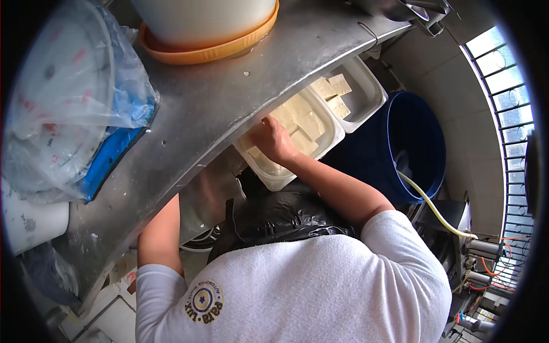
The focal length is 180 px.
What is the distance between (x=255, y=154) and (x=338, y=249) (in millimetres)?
371

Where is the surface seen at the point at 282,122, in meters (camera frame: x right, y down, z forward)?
(0.036, -0.158, 0.511)

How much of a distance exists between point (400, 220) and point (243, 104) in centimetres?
32.1

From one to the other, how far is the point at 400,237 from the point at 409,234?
30 mm

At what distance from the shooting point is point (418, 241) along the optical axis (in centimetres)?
19.1

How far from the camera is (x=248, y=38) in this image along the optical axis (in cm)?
11.3

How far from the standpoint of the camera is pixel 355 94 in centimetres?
59.7

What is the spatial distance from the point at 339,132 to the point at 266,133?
24.3 centimetres

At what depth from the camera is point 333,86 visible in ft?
1.840

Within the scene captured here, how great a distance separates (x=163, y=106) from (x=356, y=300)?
0.262m

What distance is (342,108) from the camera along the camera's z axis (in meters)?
0.565

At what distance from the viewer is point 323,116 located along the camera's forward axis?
1.698 ft

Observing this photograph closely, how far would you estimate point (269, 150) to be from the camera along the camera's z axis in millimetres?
433

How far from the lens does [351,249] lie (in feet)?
0.657

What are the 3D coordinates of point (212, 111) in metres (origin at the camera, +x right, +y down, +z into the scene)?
(-0.045, -0.049, 0.125)

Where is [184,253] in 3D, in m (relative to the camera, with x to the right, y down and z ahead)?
(-0.791, 0.726, 1.365)

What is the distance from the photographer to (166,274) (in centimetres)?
23.1

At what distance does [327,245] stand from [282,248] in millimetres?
63
